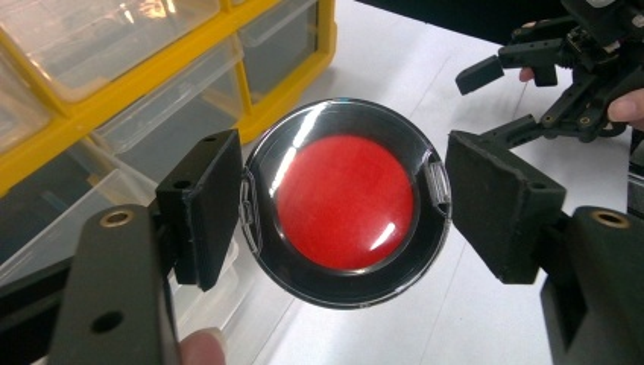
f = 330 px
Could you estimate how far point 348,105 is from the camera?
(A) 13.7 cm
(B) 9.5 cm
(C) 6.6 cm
(B) 9.5 cm
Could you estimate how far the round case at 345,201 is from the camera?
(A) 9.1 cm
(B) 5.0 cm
(A) 9.1 cm
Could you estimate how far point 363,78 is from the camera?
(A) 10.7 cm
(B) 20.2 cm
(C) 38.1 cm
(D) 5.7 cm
(C) 38.1 cm
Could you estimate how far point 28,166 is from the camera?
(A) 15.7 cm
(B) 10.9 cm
(A) 15.7 cm
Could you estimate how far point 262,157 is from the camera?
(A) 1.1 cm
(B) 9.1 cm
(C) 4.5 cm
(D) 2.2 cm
(B) 9.1 cm
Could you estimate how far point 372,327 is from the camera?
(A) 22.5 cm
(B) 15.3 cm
(A) 22.5 cm
